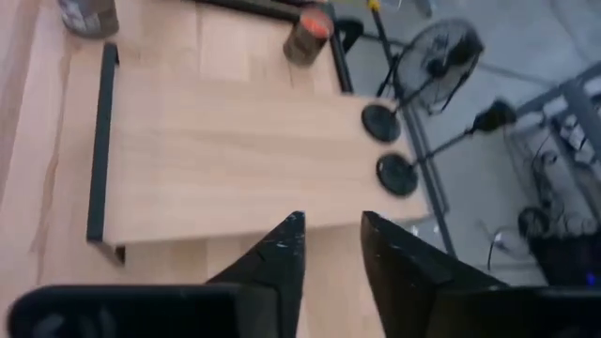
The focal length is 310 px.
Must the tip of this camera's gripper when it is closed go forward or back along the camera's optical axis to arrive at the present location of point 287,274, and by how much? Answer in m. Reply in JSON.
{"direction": "back", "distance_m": 0.043}

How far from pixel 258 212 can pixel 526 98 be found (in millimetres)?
3410

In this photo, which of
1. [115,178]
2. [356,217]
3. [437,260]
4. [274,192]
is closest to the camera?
[437,260]

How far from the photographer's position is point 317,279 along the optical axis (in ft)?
1.603

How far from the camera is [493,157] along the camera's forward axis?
7.498ft

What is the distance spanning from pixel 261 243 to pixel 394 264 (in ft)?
0.111

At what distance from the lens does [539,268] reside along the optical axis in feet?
6.571

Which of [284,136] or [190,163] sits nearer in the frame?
[190,163]

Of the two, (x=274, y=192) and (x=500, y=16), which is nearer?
(x=274, y=192)

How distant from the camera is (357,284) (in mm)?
512

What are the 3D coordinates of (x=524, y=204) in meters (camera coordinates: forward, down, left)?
(2.209, 0.239, -1.622)

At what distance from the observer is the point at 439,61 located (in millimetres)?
1824

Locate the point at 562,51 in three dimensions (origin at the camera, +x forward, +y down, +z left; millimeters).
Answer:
(3616, -1438, -3102)

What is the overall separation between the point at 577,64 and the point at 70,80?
16.284ft

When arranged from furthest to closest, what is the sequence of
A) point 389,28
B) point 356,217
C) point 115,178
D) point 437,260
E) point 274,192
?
point 389,28 → point 356,217 → point 274,192 → point 115,178 → point 437,260

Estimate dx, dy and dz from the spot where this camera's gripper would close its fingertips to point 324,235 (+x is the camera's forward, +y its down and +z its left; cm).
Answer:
(41.5, 9.1, -2.7)

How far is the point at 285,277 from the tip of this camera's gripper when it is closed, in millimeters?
47

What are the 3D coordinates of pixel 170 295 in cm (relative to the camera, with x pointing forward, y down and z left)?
(3.6, 1.5, 1.5)

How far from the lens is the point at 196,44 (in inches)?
22.38

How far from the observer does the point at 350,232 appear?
547 millimetres

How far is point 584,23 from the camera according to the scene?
13.738 ft

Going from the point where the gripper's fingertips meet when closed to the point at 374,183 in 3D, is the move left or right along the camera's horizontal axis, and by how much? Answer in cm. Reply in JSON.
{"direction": "right", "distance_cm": 8.9}

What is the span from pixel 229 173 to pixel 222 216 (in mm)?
51

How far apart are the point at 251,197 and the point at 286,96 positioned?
15.8 cm

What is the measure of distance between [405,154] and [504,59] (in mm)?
3290

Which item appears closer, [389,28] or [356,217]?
[356,217]

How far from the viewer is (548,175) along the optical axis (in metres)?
2.464
